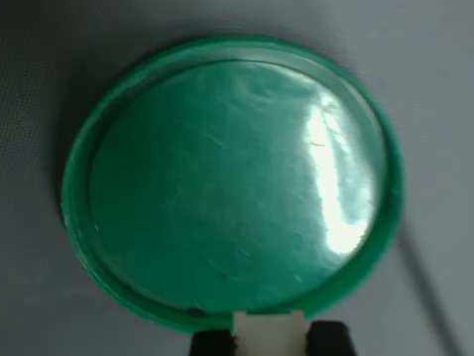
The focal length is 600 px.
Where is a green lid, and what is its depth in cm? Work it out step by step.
Location: (227, 185)
Edges: (61, 184), (402, 184)
Apparent size = 402 - 61 = 341 px
Actual size ~ 8.9 cm
Depth = focal length * actual size / apparent size = 600 * 8.9 / 341 = 15.7 cm
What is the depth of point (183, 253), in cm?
16.6
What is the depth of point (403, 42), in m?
0.150
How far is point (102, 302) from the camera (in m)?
0.175
